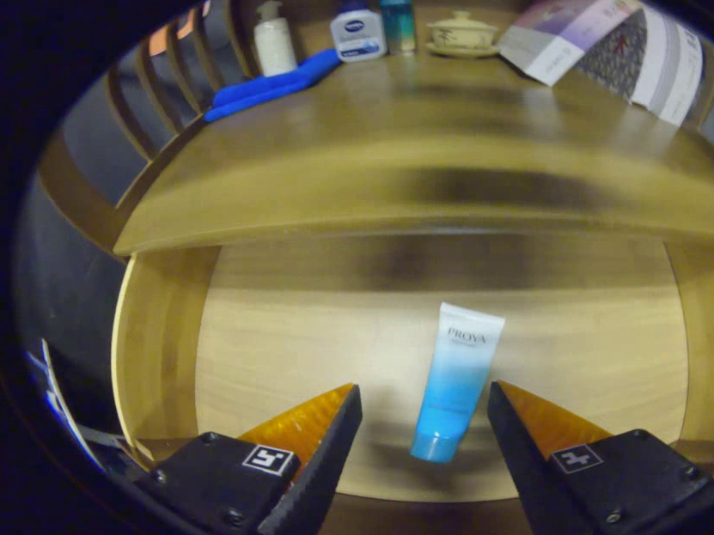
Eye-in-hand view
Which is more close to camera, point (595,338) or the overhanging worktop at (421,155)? The overhanging worktop at (421,155) is in front.
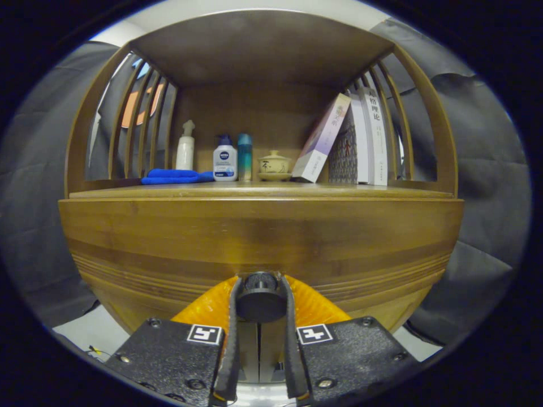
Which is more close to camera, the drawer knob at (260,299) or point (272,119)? The drawer knob at (260,299) is in front.
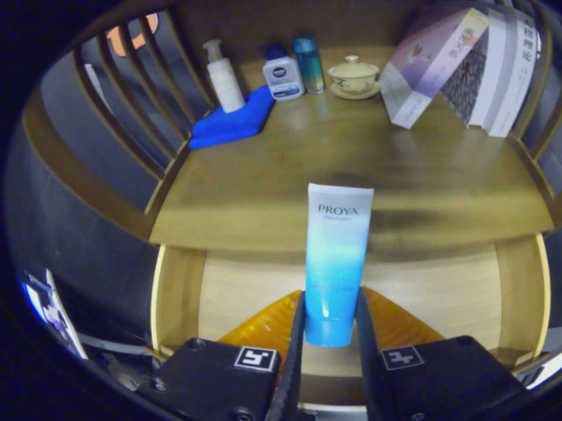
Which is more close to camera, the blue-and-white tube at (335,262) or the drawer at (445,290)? The blue-and-white tube is in front.
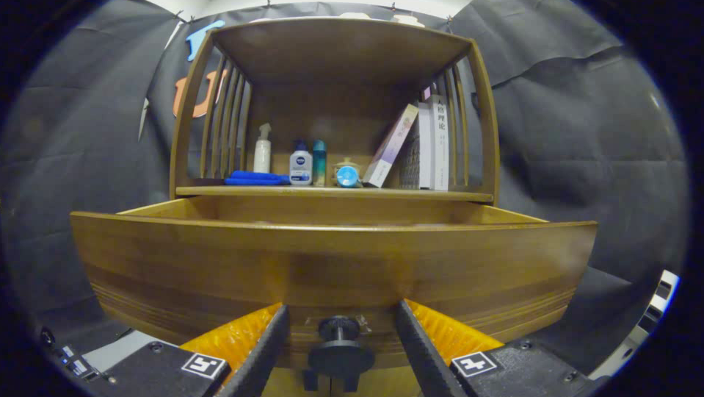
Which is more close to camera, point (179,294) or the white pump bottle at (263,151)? Point (179,294) is in front.
